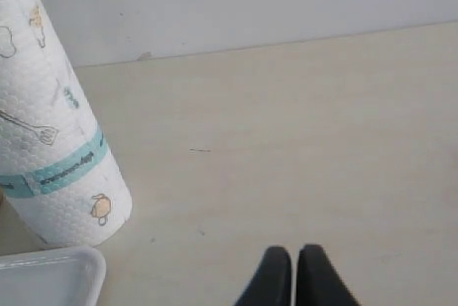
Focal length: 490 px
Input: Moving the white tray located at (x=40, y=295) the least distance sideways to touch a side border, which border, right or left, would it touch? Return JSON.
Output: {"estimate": "left"}
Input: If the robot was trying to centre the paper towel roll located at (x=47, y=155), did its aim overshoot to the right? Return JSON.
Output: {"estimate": "yes"}
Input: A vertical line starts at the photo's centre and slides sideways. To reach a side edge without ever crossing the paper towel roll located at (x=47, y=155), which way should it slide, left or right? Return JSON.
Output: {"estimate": "right"}
